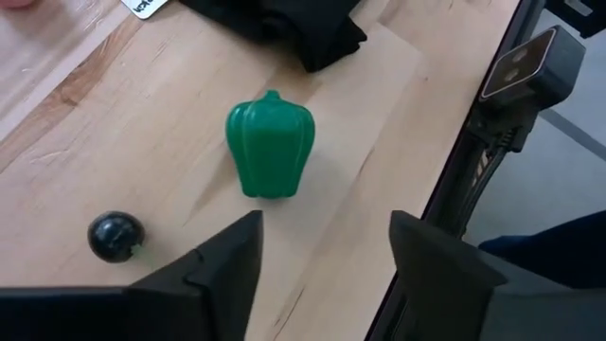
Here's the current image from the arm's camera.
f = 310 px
Is the green toy pepper @ column 270, row 147 found to the left or right of the small dark berry @ column 116, row 235 in this wrist-cam image?
right

Would the black frame rail @ column 453, row 178 have to shift to the right or to the left to be centred horizontally in the shot?
left

Which way, closer to the camera or farther from it, must the small dark berry @ column 116, row 235 be carried to arrive at the black frame rail @ column 453, row 178?
farther

Would advancing the gripper 74mm along its pointing direction carry the fingertips beyond the point level with the green toy pepper @ column 270, row 147? (Y/N)
Y

On the screen, to get to the small dark berry @ column 116, row 235, which vertical direction does the green toy pepper @ column 270, row 147 need to take?
down

in the picture, is the black frame rail @ column 453, row 178 down or up relative to the small dark berry @ column 116, row 235?
up

